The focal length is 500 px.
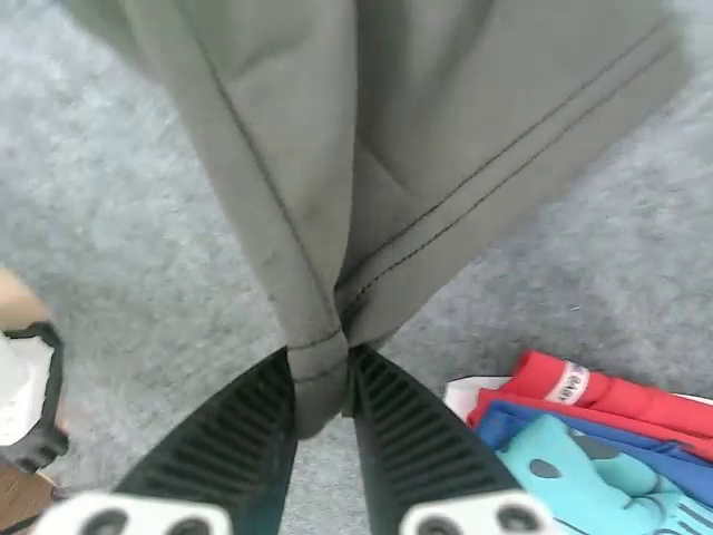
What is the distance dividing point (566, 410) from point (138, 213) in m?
0.19

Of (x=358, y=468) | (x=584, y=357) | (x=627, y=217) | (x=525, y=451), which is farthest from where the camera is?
(x=358, y=468)

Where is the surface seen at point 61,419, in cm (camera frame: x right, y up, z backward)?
(-15.4, -7.7, -25.4)

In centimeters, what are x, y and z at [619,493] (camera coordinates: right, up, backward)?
(8.7, -7.7, -17.3)

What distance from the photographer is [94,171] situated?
199 mm

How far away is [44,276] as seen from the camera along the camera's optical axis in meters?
0.22

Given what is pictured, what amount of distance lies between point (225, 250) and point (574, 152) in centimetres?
14.0

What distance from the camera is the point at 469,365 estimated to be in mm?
235

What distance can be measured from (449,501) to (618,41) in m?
0.15

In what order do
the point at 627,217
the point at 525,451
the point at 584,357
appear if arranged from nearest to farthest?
1. the point at 525,451
2. the point at 627,217
3. the point at 584,357

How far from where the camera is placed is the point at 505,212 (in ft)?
0.58

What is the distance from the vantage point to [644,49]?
16.5 cm

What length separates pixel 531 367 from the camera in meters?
0.22

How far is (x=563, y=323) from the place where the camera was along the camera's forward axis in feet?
0.73

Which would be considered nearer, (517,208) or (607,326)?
(517,208)

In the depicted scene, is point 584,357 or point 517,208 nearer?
point 517,208

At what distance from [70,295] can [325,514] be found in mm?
175

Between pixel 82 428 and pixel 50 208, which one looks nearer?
pixel 50 208

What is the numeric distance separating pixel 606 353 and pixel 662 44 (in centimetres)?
13.0

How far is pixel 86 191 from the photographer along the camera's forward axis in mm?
203

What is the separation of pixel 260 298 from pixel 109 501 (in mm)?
150

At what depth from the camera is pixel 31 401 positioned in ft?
0.79

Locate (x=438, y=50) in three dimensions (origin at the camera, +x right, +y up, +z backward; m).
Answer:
(0.023, 0.069, -0.160)
